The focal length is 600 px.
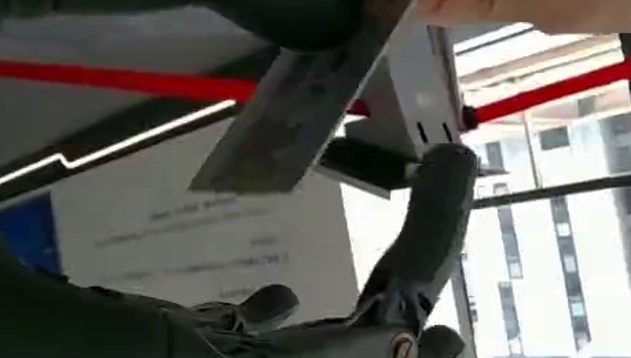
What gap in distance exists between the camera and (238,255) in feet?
11.875

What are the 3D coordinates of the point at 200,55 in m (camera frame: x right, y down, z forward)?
(-0.635, -0.683, 3.376)

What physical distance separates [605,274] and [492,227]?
767mm

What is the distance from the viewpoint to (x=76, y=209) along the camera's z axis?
4629 millimetres

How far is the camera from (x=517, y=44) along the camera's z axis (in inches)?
144.29

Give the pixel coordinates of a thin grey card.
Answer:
(315, 91)

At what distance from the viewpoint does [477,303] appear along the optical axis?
4046 mm

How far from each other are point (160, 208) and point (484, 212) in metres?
2.175

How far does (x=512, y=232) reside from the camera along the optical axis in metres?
3.837

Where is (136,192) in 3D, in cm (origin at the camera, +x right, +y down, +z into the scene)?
(-122.3, 9.2, 419.3)

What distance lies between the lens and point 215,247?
373.8cm

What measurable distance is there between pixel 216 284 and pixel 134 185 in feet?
3.326

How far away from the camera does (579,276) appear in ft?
11.704

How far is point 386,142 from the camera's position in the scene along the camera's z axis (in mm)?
1236

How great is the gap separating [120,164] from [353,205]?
192.3cm
